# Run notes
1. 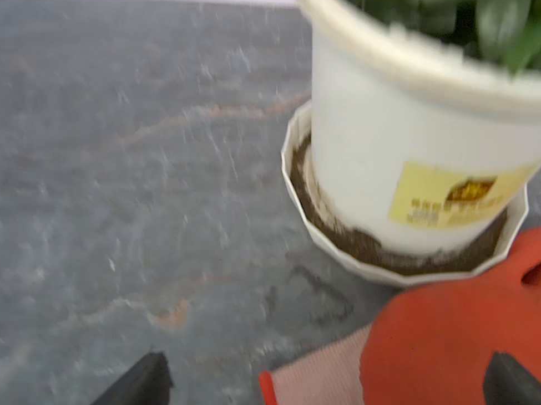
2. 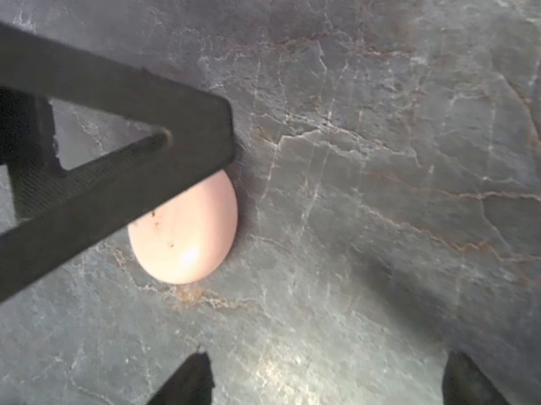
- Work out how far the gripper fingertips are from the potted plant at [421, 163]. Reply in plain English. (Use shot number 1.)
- I estimate 9 centimetres.
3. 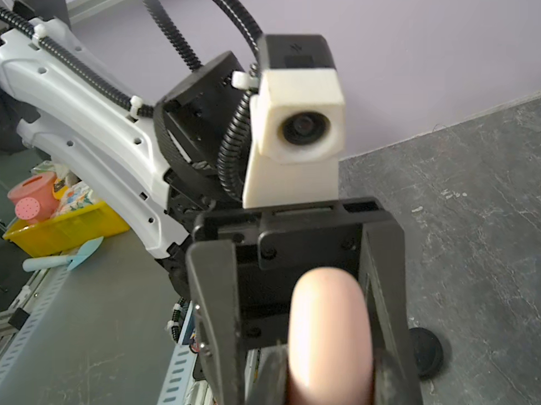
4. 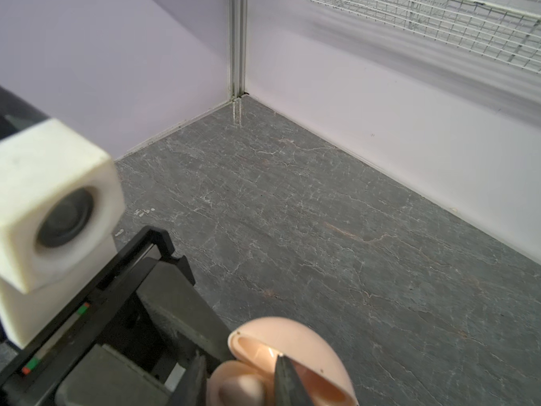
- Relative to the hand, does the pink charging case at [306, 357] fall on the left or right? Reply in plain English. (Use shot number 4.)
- Right, I think.
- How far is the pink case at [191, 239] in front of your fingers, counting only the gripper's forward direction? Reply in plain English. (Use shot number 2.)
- Roughly 5 centimetres ahead of the tips.
